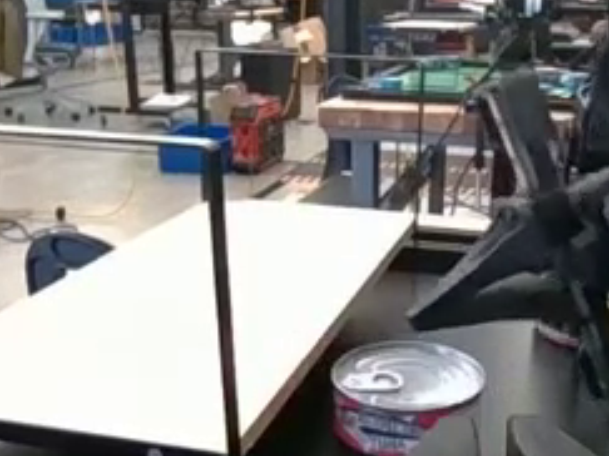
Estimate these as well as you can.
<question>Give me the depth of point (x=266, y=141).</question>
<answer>4.05 meters.</answer>
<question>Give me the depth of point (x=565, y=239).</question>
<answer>0.37 meters.</answer>
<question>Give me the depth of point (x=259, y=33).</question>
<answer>4.08 meters.</answer>
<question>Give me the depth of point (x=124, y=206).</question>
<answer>3.63 meters.</answer>
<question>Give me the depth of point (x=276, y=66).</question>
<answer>4.06 meters.</answer>
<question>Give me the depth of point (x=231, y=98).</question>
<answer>4.10 meters.</answer>
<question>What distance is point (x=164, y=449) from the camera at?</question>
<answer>0.36 meters.</answer>
